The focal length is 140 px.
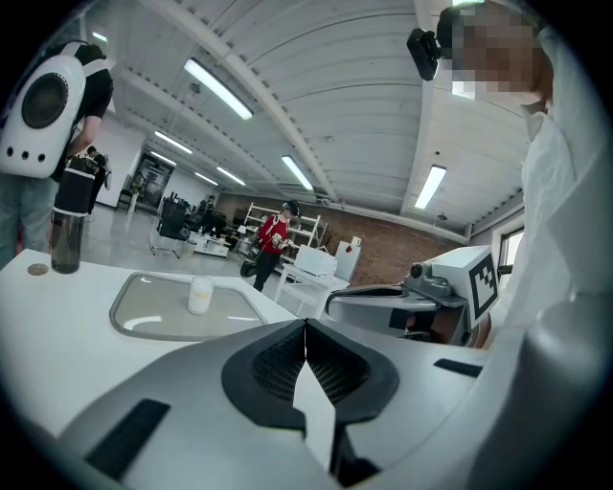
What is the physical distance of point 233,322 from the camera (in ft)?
1.069

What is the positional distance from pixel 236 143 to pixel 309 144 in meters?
2.081

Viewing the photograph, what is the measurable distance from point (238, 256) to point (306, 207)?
2776 mm

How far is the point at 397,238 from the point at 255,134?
4278 mm

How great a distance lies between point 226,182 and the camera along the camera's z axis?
16.121ft

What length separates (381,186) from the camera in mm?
2940

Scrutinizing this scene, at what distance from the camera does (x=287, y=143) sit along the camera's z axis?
8.638 ft

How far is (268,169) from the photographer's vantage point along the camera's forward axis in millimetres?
4164

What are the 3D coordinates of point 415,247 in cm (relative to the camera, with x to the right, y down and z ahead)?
(281.8, 1.6, 324.2)

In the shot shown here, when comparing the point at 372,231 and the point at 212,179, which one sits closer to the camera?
the point at 372,231

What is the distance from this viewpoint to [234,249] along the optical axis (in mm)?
4478

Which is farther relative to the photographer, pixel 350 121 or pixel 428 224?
pixel 428 224

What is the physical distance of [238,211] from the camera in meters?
4.883

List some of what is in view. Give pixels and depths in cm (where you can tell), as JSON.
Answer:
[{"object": "cup", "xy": [199, 294], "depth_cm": 28.2}, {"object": "dish", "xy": [144, 316]}]

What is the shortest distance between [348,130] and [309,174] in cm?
186.3

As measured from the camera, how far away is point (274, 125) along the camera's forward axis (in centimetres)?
220.7

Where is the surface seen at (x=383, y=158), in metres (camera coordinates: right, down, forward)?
(1.339, -1.537, 2.112)

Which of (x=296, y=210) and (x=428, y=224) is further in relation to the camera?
(x=428, y=224)
